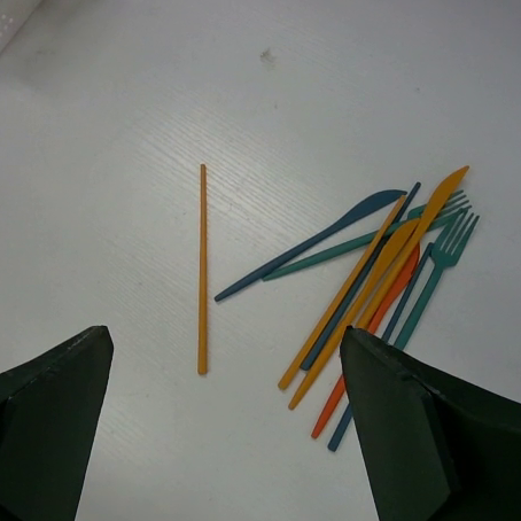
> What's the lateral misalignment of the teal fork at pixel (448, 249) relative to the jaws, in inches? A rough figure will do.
Right 7 in
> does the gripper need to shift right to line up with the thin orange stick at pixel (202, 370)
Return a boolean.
False
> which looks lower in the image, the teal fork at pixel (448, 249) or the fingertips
The fingertips
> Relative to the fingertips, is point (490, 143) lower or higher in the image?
Higher
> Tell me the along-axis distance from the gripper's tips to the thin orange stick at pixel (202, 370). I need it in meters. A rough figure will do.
0.10 m
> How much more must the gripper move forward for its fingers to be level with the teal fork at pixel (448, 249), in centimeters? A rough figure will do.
18 cm
